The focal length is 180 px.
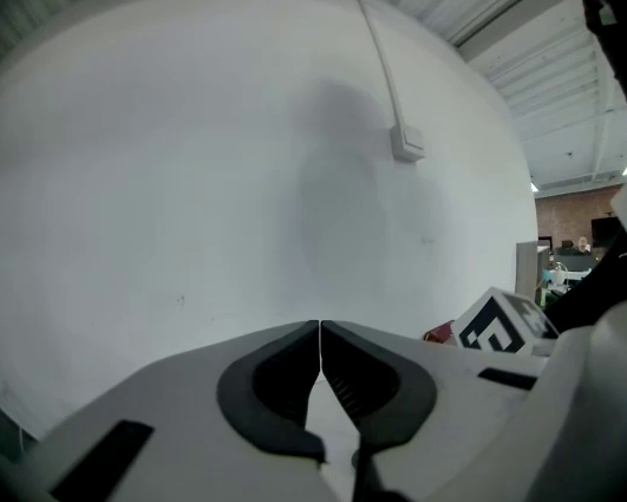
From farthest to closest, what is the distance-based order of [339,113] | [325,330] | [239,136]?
[339,113] → [239,136] → [325,330]

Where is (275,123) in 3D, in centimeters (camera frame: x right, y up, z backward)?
(-7.9, 25.8, -30.7)

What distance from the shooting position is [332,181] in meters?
0.348

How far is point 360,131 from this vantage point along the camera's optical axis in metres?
0.364

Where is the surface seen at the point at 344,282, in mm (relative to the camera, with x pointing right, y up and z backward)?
(63, -67, -365)

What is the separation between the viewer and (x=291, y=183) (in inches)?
12.76

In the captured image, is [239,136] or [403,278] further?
[403,278]

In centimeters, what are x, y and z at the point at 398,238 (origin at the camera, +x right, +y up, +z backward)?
(20.5, 2.9, -40.4)

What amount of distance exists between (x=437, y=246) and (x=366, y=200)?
27.1 centimetres

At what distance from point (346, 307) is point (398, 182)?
326 mm

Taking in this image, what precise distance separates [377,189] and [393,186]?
0.055m

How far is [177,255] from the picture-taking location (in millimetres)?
273

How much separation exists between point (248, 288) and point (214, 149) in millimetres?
267

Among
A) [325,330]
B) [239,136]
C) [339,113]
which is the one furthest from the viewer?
[339,113]

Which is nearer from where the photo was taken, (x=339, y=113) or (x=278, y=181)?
(x=278, y=181)

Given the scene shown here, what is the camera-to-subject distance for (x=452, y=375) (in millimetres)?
44

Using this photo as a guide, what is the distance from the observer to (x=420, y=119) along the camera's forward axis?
426mm

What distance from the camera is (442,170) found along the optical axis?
454 mm

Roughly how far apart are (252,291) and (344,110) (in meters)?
0.449

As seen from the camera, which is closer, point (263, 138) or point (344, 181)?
point (263, 138)

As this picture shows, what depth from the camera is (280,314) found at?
0.330m

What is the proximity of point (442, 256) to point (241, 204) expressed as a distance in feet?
1.782

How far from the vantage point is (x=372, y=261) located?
384mm
